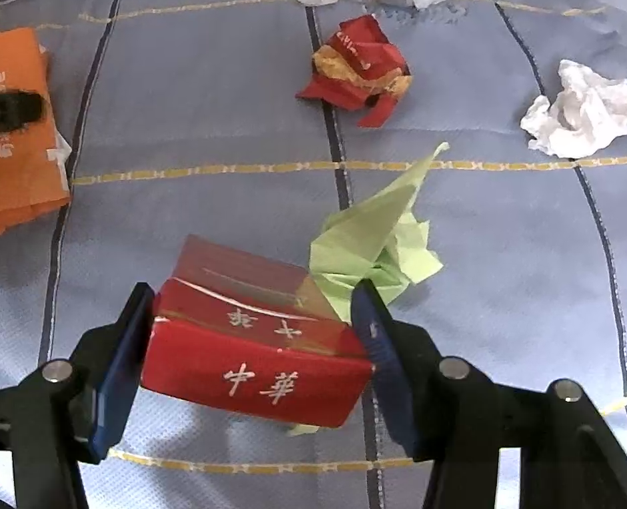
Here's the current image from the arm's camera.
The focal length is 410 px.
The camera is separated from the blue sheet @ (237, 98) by 24 cm.
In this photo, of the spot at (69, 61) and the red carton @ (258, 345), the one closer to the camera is the red carton @ (258, 345).
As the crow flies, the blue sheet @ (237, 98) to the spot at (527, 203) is 19 cm.
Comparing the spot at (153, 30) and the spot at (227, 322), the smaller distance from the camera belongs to the spot at (227, 322).
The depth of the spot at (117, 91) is 24 cm.
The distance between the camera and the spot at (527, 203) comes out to 22 cm.
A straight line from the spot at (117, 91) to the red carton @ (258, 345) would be 23 cm long.
